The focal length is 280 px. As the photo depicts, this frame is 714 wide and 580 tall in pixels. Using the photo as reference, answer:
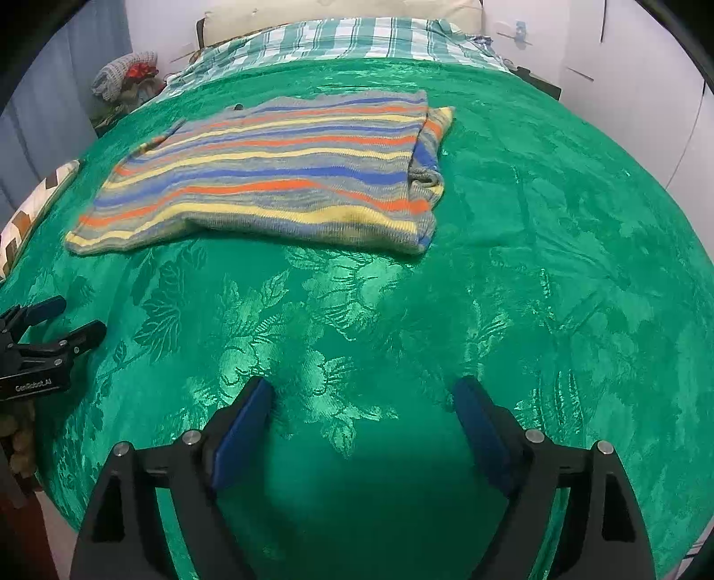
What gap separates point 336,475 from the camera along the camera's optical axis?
8.6cm

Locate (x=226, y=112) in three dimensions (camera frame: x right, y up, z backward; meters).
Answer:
(-0.192, 0.277, -0.286)

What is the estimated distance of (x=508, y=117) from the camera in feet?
0.840

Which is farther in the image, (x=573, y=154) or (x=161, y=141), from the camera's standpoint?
(x=161, y=141)

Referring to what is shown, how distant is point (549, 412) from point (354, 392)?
84mm

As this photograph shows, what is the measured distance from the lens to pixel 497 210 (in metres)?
0.152

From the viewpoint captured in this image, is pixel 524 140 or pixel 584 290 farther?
pixel 524 140

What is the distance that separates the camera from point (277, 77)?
0.424m

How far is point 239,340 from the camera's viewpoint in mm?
115

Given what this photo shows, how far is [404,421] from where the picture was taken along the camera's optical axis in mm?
97

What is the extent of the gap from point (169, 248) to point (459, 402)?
189 millimetres

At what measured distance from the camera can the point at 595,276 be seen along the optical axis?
12.2cm

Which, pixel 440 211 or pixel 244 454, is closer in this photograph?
pixel 244 454

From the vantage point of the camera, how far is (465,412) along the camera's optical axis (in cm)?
9.0

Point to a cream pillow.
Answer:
(338, 14)

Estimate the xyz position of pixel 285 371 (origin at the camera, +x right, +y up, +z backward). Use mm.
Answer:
(-31, -27, -108)

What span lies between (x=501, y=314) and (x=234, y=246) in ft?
0.479

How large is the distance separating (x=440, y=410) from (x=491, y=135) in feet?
0.865
